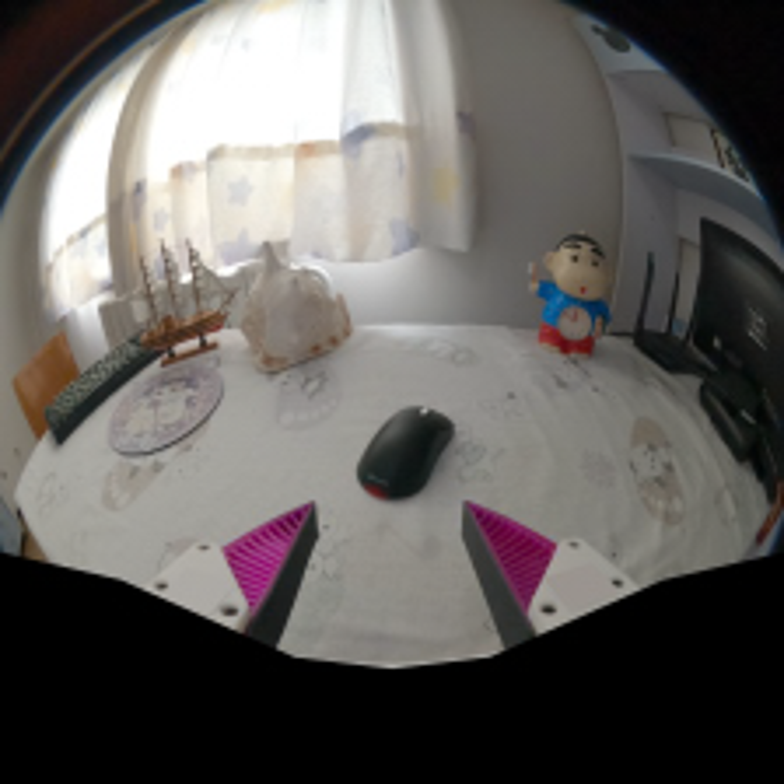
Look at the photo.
Locate the dark computer mouse in 3D relative to the camera. Output x, y, z in mm, where the axes are x right, y down, z forward. (8, 64, 276)
How many mm is the cartoon boy figurine from the camera along each axis? The axes are x right, y down, z forward; give signed x, y, z. (317, -134, 450)
